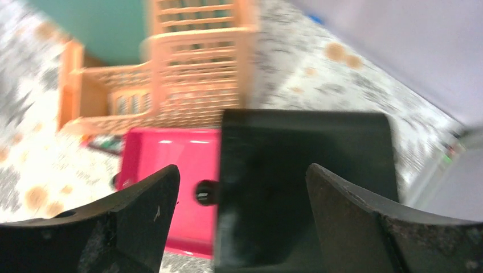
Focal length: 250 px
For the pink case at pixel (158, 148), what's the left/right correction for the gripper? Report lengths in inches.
left by 5.5 in
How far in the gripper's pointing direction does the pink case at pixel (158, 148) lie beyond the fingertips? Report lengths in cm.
roughly 16.5 cm
